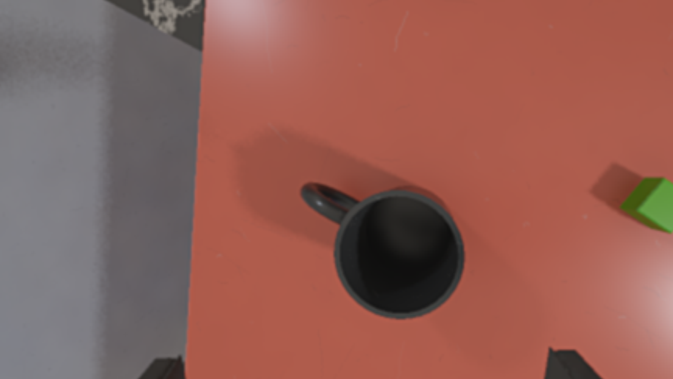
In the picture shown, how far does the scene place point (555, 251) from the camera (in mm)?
254

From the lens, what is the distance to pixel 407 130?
275mm

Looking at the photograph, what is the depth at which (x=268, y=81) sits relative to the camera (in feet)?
0.981

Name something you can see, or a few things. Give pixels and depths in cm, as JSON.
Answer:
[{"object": "cube", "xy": [659, 205], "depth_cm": 21.8}, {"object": "mug", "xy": [393, 248], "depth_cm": 27.6}]

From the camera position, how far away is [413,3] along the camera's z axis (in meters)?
0.272

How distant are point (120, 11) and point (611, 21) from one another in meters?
0.720

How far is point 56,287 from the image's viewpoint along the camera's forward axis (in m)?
0.620

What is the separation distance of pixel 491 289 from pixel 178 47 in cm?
80.4

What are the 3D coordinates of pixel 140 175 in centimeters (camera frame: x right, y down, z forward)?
(-36.5, -2.5, 77.3)

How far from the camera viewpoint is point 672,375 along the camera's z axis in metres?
0.238

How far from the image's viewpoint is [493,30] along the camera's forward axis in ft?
0.853

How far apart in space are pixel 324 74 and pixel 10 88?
47.8cm

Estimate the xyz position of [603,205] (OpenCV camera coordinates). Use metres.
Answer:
(0.174, 0.010, 0.246)

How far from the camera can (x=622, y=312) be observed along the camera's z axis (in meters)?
0.245
